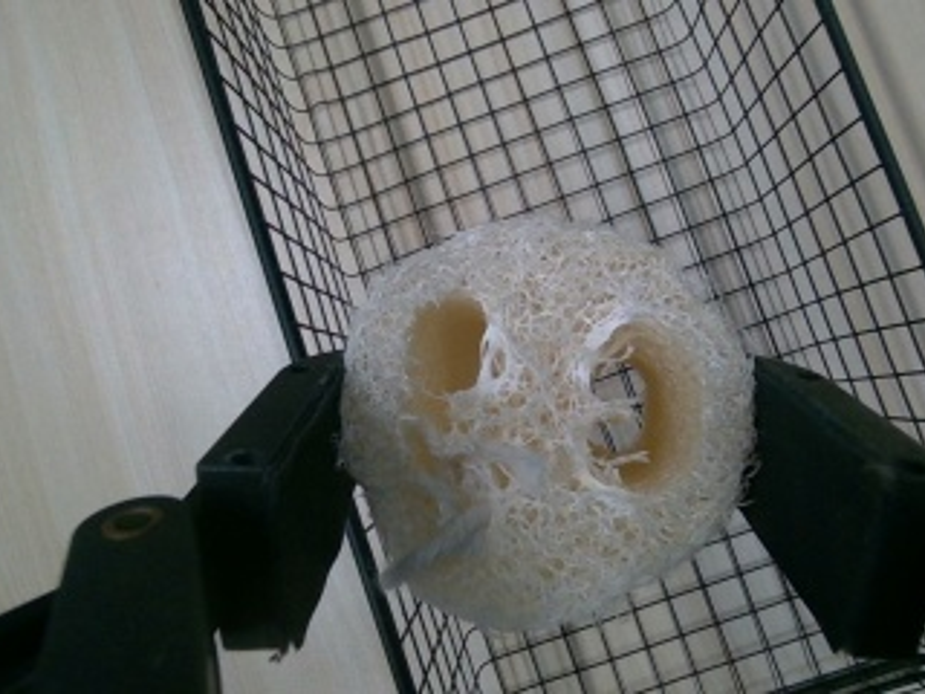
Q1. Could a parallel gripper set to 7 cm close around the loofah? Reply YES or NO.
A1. YES

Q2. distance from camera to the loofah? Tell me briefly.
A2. The camera is 8.0 cm from the loofah.

